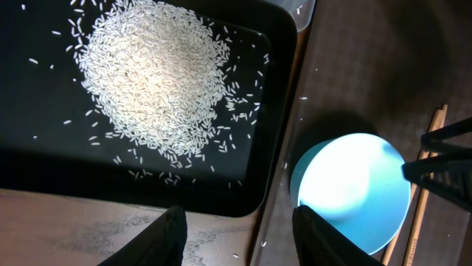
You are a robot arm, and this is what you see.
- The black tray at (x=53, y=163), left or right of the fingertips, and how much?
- Probably 16.5 cm left.
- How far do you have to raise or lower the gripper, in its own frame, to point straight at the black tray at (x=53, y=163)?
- You'd move 4.6 cm down.
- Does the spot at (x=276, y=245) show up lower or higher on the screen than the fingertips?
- In the photo, the spot at (x=276, y=245) appears lower than the fingertips.
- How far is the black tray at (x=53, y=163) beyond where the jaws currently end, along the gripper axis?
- 10.9 cm more.
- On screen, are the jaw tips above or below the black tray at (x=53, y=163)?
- The jaw tips appear below the black tray at (x=53, y=163) in the photo.
